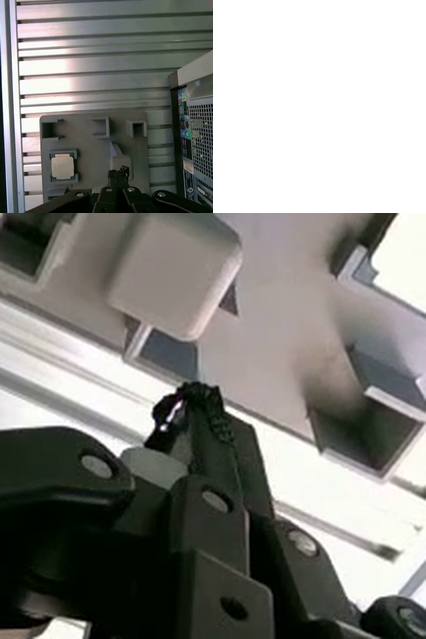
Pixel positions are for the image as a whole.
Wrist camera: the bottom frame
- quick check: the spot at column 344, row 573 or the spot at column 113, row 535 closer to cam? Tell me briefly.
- The spot at column 113, row 535.
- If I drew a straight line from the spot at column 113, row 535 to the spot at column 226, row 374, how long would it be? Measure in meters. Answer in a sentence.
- It's about 0.260 m.
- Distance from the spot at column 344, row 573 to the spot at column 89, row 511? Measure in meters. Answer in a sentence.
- The distance is about 0.338 m.
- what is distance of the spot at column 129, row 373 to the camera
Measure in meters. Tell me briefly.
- Approximately 0.373 m.
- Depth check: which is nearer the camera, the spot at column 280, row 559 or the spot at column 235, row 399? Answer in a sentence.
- The spot at column 280, row 559 is nearer the lens.
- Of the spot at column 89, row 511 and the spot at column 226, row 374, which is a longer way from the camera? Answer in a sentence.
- It would be the spot at column 226, row 374.
